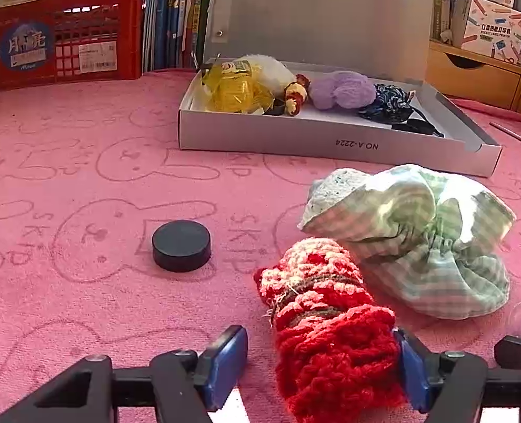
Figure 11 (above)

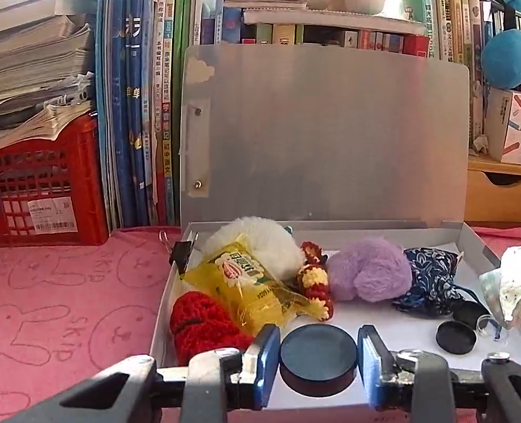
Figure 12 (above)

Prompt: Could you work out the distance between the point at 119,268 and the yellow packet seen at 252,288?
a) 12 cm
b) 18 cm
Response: b

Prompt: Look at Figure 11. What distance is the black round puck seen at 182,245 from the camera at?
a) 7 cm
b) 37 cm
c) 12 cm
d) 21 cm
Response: d

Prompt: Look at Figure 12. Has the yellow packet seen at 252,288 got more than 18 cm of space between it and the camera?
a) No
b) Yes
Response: b

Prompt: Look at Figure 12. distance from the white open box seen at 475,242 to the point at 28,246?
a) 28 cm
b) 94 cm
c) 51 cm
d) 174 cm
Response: c

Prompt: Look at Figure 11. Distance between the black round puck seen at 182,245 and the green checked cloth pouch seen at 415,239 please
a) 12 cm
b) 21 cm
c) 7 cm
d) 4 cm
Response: a

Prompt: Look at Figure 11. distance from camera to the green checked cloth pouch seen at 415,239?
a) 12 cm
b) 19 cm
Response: b

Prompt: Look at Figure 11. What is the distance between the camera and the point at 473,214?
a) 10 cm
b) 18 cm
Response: b

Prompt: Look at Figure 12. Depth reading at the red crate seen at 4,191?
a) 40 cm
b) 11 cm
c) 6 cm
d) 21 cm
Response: a

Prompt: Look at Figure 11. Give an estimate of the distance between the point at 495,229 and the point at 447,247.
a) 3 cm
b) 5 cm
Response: a

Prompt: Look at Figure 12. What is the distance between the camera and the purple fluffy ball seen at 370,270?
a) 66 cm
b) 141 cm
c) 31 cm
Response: c

